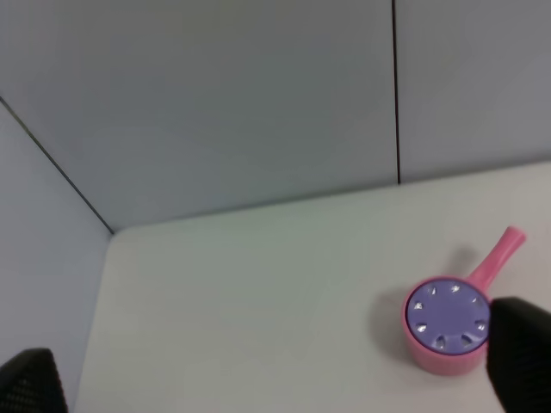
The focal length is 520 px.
1. Estimate how far from the lens the spot at (228, 36) is. (in cm) Round it.
51
2. Depth of the spot at (165, 169) from the viewer? (in cm) Round it.
65
3. What distance is the spot at (245, 387) from the camera at? (in cm) Round it.
56
4. From the camera, how far is the spot at (180, 131)? (in cm) Round it.
60
5. What's the depth to the spot at (207, 87)? (in cm) Round it.
55
6. So is the spot at (325, 317) further from the camera than 25 cm, would you say? Return a boolean.
true
7. What is the distance between the camera and the spot at (389, 342)? (in cm) Round it.
57
8. Quick check: how far is the spot at (245, 387) from the spot at (325, 317)? (in cm) Round it.
12
